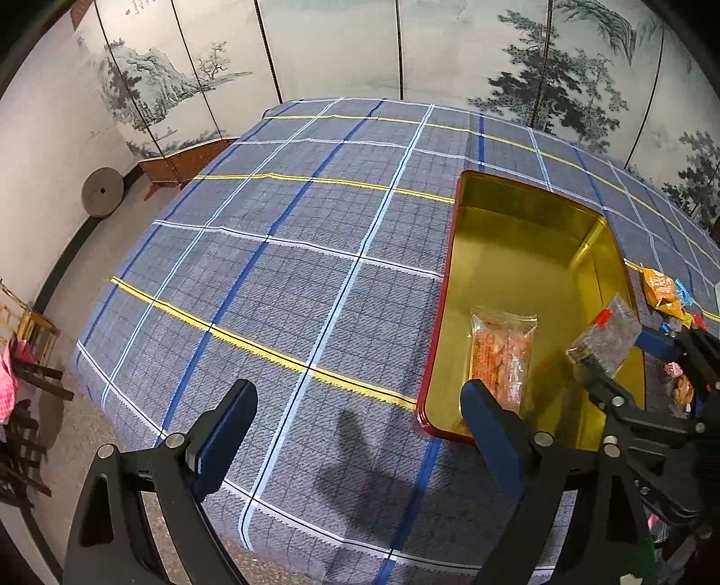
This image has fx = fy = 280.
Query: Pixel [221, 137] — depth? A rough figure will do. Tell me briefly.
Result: The depth is 1.17 m.
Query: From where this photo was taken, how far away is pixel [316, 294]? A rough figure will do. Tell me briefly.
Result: It's about 0.23 m away.
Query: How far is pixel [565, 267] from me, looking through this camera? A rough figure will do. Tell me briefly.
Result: That's 0.23 m.
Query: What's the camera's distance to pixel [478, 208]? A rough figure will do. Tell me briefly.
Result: The depth is 0.26 m.
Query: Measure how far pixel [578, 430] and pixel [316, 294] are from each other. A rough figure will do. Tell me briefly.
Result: Estimated: 0.25 m.
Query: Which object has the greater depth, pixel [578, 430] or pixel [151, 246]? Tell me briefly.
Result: Looks like pixel [151, 246].
